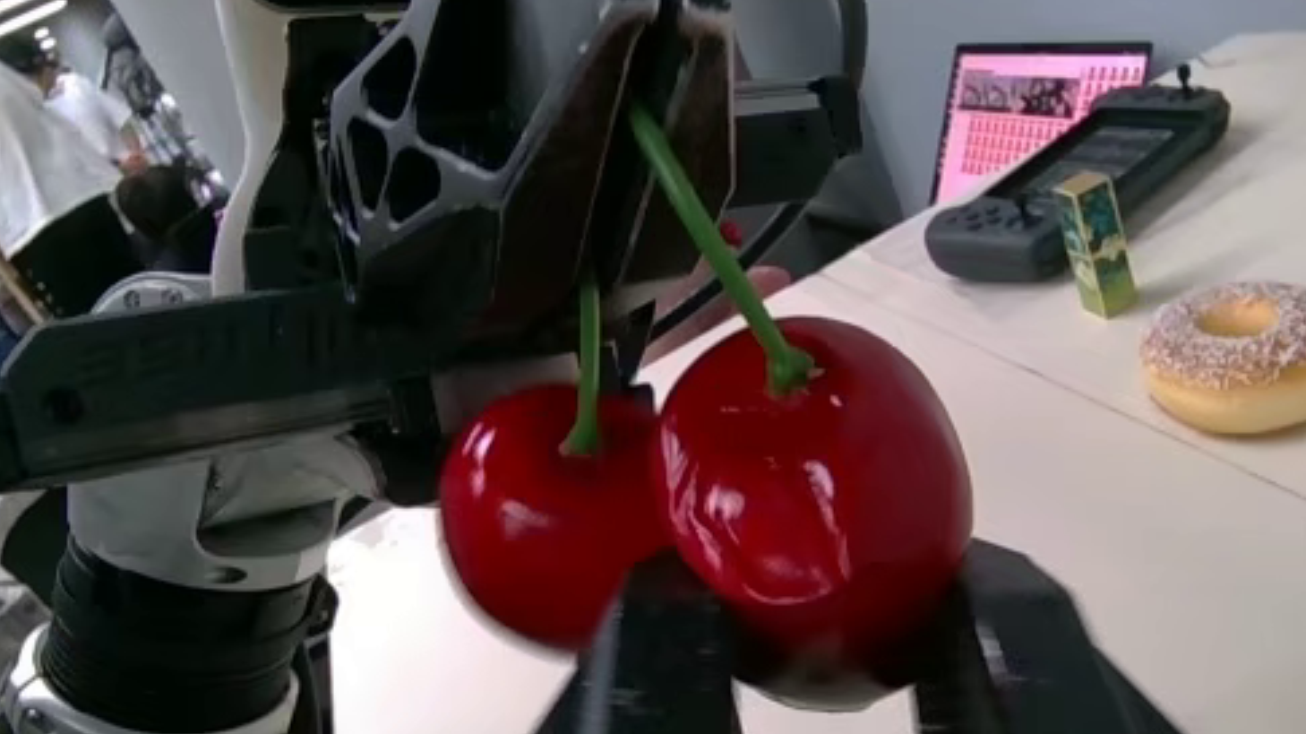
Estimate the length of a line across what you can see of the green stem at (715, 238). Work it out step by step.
True size: about 2.3 cm
Endpoints: (646, 111), (797, 386)
Size in the image = sqrt((797 - 646)^2 + (386 - 111)^2) = 314 px
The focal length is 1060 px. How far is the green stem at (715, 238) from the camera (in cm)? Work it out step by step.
Depth = focal length * true size / size in the image = 1060 * 2.3 / 314 = 7.8 cm
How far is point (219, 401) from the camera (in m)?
0.117
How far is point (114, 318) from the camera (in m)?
0.115
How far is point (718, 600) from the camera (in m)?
0.077
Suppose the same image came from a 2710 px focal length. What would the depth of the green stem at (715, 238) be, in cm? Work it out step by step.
Depth = focal length * true size / size in the image = 2710 * 2.3 / 314 = 19.9 cm
